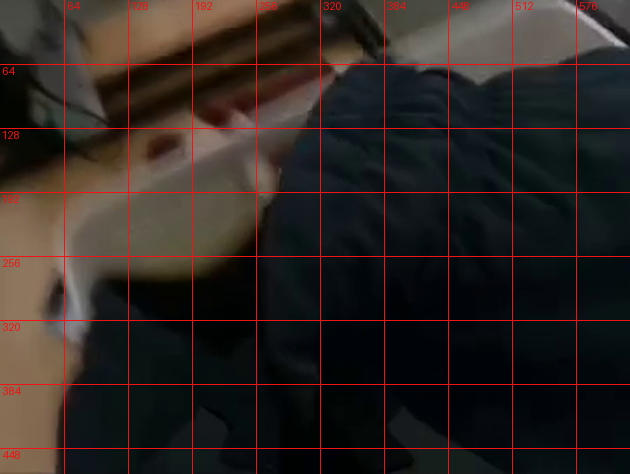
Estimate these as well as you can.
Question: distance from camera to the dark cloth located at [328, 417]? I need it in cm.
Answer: 7.4

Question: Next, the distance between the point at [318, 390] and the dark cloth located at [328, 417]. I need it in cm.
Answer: 0.7

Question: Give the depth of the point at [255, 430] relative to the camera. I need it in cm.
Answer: 6.9

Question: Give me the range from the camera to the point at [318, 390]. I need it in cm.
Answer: 8.1

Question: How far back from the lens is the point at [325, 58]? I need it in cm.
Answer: 61.9

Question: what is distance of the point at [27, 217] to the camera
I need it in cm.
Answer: 55.0

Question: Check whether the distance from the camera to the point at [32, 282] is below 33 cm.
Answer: nope

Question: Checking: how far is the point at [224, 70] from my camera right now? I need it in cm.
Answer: 61.4

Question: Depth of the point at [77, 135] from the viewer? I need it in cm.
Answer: 57.0

